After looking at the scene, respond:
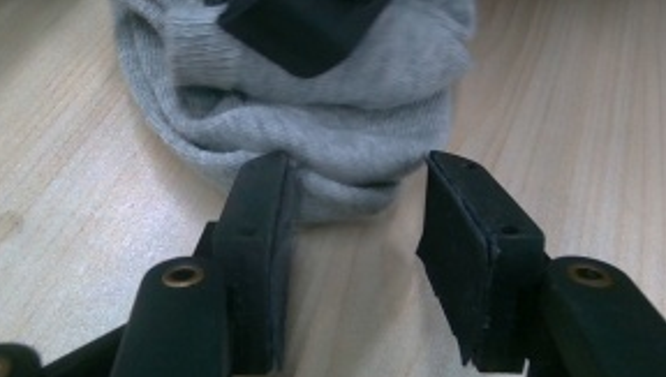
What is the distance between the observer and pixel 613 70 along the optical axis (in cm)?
15.9

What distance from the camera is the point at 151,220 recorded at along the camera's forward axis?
0.349ft

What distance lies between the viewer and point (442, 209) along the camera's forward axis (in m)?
0.086

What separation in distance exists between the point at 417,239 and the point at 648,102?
94 millimetres

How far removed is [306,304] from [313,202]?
23 mm

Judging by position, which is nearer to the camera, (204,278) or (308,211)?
(204,278)

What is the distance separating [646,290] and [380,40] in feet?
0.305

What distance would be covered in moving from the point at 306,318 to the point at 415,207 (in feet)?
0.114

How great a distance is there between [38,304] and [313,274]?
2.15 inches

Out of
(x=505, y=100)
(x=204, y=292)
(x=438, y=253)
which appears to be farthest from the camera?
(x=505, y=100)

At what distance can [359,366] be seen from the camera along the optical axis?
104mm

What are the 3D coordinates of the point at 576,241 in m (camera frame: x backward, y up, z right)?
(-0.129, -0.013, 0.061)

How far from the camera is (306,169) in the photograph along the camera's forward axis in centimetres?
9.6

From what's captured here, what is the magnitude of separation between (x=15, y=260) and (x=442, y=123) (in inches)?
3.59

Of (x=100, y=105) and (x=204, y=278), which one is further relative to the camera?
(x=100, y=105)

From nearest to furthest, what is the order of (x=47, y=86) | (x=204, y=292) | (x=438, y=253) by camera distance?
(x=204, y=292), (x=438, y=253), (x=47, y=86)

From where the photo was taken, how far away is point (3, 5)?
0.120 metres

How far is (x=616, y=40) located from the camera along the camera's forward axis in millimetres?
166

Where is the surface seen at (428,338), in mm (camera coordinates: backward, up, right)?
(-110, -32, 20)

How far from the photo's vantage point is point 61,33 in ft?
0.395

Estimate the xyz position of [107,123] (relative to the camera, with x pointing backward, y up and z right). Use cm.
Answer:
(-11.3, 1.5, -5.2)

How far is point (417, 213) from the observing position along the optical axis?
0.117m

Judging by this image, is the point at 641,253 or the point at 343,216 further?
the point at 641,253
